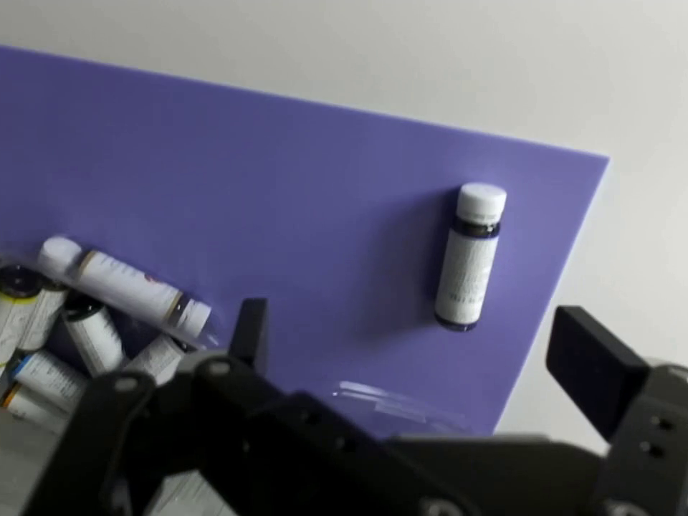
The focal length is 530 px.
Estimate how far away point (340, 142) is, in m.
0.263
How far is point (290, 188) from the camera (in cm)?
27.6
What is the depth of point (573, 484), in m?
0.085
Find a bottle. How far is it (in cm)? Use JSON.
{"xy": [480, 199], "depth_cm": 24.7}
